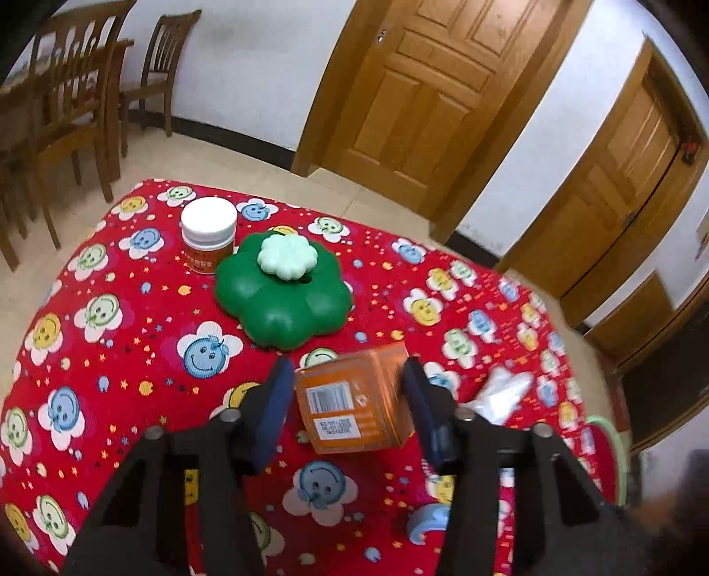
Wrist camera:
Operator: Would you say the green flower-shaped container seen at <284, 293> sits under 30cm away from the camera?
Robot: yes
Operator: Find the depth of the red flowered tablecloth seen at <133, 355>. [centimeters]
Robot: 12.0cm
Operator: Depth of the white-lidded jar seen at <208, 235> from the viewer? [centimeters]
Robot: 15.4cm
